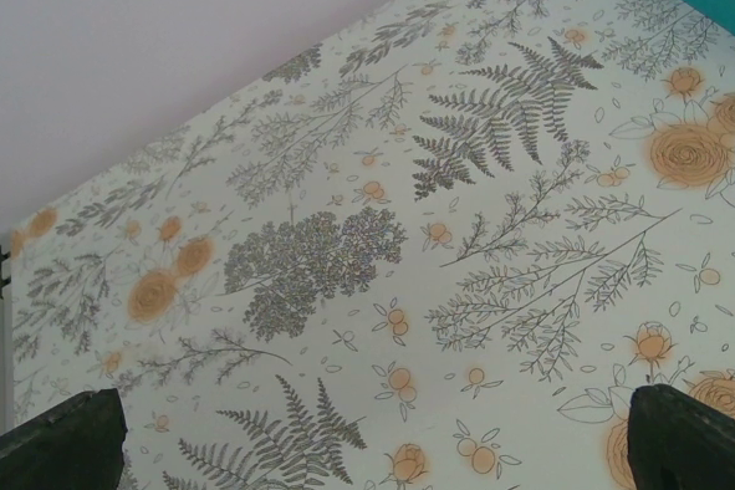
Operator: Could you work out how far sideways the hand needs to shift to line up with the floral-patterned table cover located at x=526, y=209? (Unit: cm)
Robot: 9.5 cm right
Operator: Would the hand remain short of the floral-patterned table cover located at x=526, y=209 following a 41 cm forward move along its axis?
Robot: Nope
